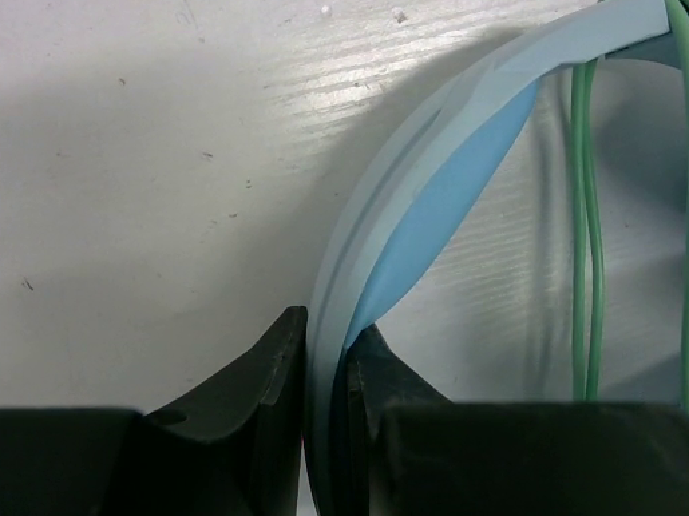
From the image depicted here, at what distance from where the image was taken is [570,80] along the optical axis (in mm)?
156

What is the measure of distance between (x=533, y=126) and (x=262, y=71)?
0.082m

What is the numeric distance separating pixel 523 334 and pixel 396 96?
0.290 ft

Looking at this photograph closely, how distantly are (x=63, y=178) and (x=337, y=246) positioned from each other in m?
0.081

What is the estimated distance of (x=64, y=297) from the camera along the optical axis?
0.482ft

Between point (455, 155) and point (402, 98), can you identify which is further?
point (402, 98)

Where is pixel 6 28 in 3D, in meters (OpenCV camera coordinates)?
(-0.085, -0.057, 0.129)

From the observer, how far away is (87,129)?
13.8 centimetres

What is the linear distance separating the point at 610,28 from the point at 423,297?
0.292ft

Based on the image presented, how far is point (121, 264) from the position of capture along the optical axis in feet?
0.483

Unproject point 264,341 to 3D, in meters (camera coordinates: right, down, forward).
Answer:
(-0.018, 0.018, 0.115)

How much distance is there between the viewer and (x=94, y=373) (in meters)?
0.153

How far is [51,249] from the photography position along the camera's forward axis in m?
0.143

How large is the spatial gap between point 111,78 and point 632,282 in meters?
0.173

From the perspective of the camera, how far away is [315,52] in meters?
0.142

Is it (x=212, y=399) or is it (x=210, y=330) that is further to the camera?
(x=210, y=330)

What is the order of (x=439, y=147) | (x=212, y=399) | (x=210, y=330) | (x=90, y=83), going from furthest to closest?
(x=210, y=330), (x=90, y=83), (x=439, y=147), (x=212, y=399)

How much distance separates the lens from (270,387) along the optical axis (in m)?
0.089

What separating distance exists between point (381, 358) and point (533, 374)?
9.7 cm

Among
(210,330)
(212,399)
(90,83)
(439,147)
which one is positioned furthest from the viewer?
(210,330)

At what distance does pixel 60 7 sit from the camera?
0.130 meters

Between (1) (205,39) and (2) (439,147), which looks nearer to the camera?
(2) (439,147)

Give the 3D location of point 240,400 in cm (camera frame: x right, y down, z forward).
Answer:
(-1.7, 2.3, 8.3)
